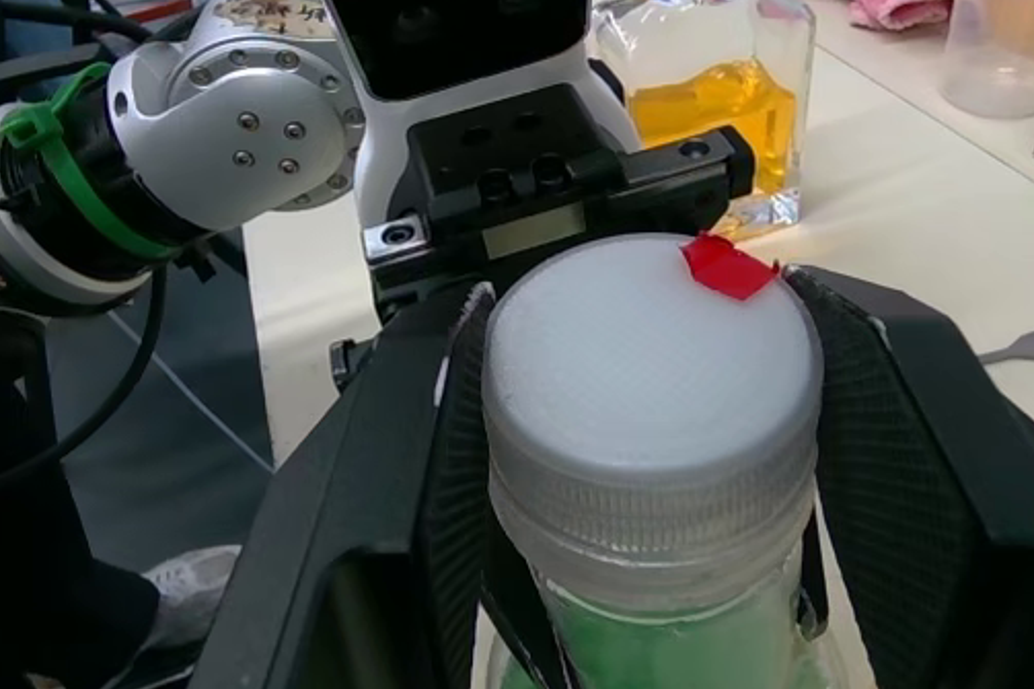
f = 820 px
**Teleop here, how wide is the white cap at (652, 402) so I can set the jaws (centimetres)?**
Roughly 3.4 centimetres

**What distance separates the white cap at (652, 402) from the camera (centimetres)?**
Roughly 8.0 centimetres

